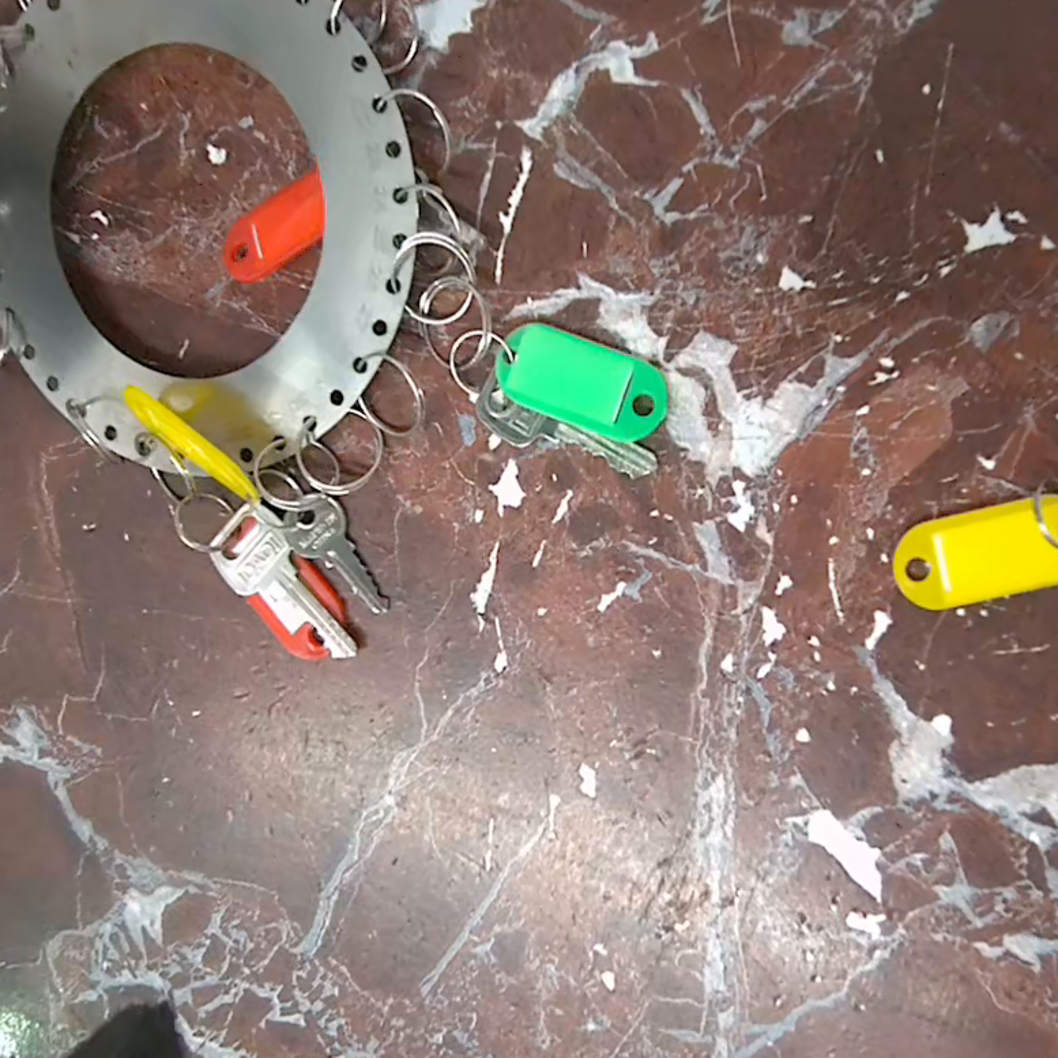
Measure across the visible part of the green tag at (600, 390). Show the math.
Actual size ≈ 4.7 cm
Endpoints: (502, 354), (666, 414)
Size in pixels = √((666 − 502)² + (414 − 354)²) = 175 px
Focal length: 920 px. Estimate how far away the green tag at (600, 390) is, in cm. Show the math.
Depth = focal length × actual size ÷ size in pixels = 920 × 4.7 ÷ 175 = 24.7 cm
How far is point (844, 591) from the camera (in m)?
0.25
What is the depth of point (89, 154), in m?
0.28
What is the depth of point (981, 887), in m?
0.25
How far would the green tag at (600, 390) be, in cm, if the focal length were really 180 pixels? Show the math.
Depth = focal length × actual size ÷ size in pixels = 180 × 4.7 ÷ 175 = 4.8 cm
